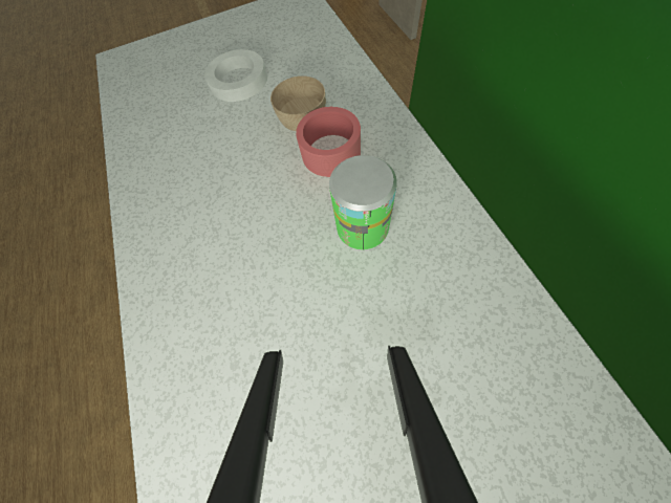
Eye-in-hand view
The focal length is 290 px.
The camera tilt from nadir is 24°.
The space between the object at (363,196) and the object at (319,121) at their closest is 6.3 cm.
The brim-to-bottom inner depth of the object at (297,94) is 3.6 cm.
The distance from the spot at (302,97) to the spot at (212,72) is 18.3 cm.
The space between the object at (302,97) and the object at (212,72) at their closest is 6.4 cm.
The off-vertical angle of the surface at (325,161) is 0°.
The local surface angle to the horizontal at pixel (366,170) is 0°.
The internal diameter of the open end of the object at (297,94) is 8.9 cm.
